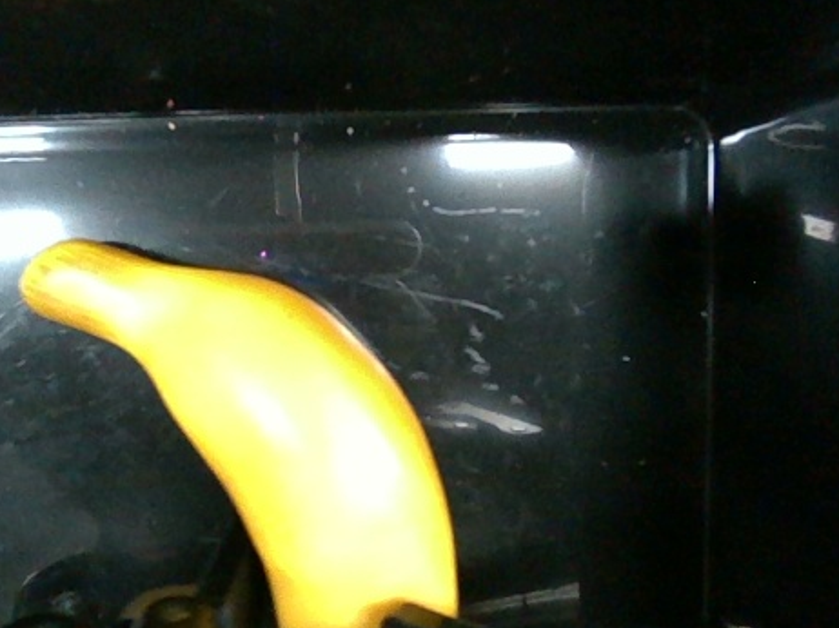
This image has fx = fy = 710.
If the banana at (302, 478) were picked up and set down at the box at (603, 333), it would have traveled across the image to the right.
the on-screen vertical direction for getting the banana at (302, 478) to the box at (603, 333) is up
